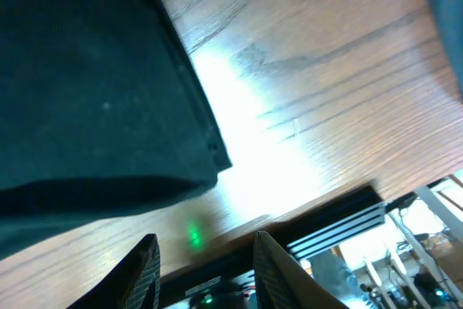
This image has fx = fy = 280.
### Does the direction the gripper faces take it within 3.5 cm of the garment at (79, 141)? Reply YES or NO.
NO.

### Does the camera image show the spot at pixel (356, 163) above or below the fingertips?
Above.

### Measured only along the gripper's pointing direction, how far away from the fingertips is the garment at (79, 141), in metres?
0.078

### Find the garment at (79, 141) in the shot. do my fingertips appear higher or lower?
Lower.

